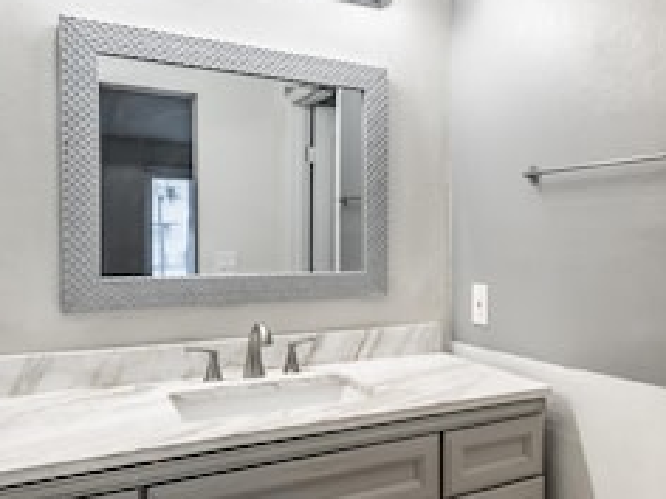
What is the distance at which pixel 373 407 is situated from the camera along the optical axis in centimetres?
143

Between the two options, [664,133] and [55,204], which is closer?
[664,133]

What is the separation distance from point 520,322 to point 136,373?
3.29ft

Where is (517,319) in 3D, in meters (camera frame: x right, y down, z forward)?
(0.54, 0.20, 1.79)

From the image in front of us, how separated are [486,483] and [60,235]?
3.85ft

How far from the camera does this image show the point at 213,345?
1.84 meters

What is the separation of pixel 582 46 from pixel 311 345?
1096 mm

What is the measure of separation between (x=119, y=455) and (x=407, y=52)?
141cm

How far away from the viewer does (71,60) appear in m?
1.71

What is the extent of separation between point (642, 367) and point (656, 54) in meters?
0.69

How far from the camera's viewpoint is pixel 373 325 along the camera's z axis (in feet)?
6.66

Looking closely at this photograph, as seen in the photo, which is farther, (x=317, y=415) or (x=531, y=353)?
(x=531, y=353)

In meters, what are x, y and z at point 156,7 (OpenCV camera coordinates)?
(-0.42, -0.62, 1.79)

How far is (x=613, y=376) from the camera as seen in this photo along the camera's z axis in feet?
4.74

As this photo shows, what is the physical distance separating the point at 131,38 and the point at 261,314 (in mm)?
785

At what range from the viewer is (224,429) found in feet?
4.29

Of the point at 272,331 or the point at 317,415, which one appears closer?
the point at 317,415

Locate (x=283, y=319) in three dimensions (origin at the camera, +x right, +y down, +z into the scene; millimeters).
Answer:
(-109, 198, 1932)

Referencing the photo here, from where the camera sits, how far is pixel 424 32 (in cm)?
207

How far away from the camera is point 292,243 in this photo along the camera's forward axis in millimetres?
1921

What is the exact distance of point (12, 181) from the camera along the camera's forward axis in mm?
1693
